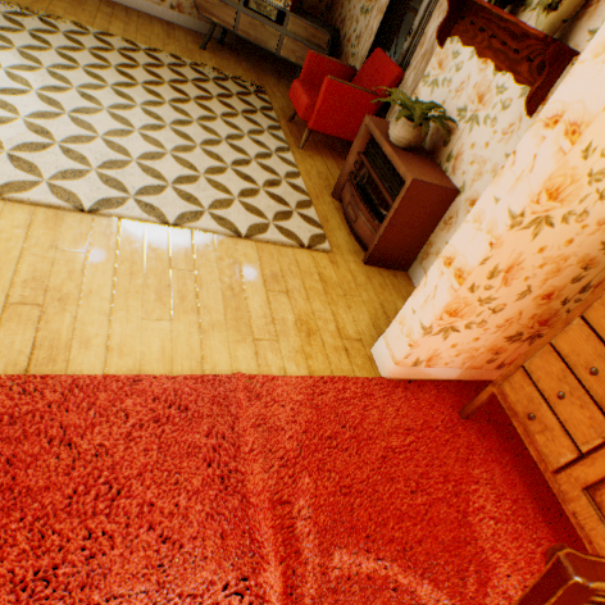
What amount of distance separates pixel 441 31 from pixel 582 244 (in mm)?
2646

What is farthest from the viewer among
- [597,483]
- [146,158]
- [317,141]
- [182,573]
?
[317,141]

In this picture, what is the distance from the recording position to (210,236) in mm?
3374

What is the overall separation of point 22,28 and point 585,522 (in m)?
6.74

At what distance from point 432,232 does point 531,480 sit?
218cm

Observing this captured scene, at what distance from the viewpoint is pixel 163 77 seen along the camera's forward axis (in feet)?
17.4

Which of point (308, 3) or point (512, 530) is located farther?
point (308, 3)

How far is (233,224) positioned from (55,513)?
8.04ft

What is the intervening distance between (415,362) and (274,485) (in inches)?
51.0

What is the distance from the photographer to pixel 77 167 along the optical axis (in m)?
3.36

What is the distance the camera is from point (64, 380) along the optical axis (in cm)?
208

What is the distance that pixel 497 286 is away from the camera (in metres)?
2.37

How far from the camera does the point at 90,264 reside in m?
2.72

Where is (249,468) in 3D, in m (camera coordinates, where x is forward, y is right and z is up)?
(2.01, -0.26, -0.84)

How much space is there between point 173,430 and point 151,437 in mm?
108

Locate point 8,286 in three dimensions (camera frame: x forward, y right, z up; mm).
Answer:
(2393, -1655, 79)

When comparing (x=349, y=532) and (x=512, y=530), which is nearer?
(x=349, y=532)

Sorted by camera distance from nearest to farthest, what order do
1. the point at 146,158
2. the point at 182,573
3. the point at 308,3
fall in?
the point at 182,573, the point at 146,158, the point at 308,3

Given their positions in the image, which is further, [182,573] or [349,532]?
[349,532]

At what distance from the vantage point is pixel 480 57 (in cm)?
347

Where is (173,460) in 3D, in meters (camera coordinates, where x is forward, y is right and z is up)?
(1.96, -0.62, -0.77)

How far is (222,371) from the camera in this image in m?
2.46

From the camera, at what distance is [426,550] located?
2.04 metres
